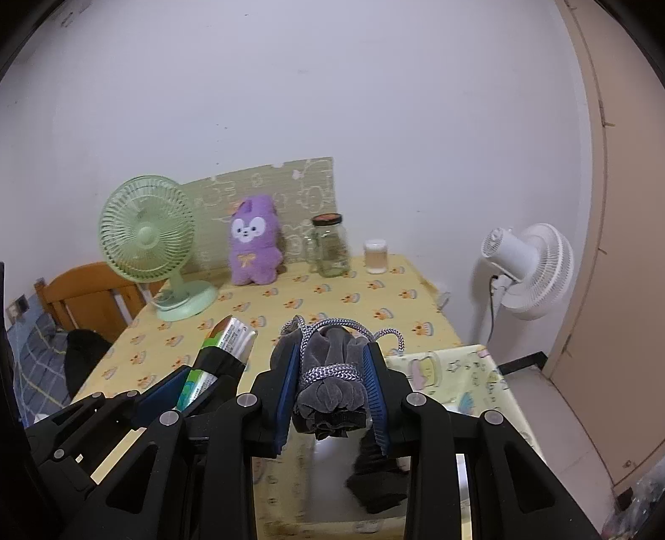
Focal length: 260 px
**In this image, which is closer: the point at <458, 308> or the point at <326, 187>?**
the point at <326, 187>

**Identify the one closer to the camera: the point at <469, 404> or the point at <333, 245>.**
the point at <469, 404>

**Compare the depth of the point at <110, 271> and the point at <121, 249>; which is closer to the camera?**
the point at <121, 249>

**Is the gap between the camera and the point at <417, 111> smaller than 300 mm? (Y/N)**
N

